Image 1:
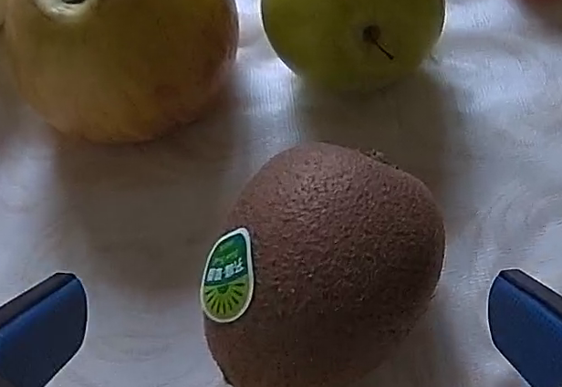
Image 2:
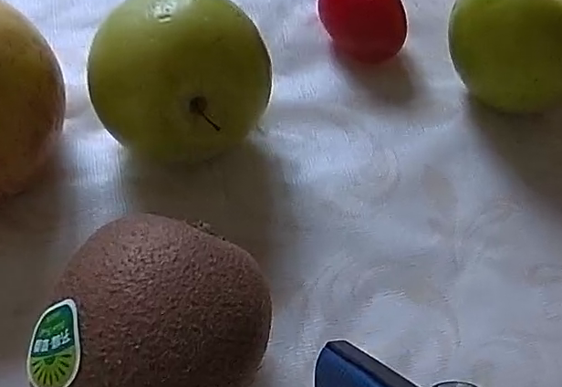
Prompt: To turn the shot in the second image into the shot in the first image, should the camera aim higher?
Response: No.

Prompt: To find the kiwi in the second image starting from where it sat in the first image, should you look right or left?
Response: Left.

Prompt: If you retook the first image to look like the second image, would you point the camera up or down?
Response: Up.

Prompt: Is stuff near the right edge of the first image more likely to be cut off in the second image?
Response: No.

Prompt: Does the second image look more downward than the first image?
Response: No.

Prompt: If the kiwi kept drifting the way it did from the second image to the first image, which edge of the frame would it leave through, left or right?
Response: Right.

